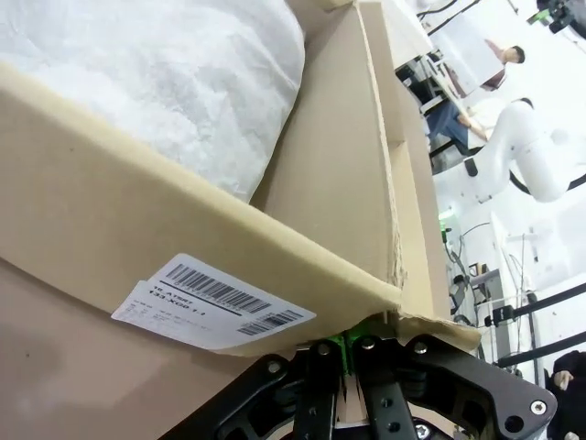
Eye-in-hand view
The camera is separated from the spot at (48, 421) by 0.10m.
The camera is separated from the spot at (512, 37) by 1.94m.
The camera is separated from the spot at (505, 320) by 0.84m.
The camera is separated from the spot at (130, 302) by 0.11m.
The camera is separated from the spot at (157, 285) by 0.10m.
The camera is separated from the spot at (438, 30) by 2.14m.
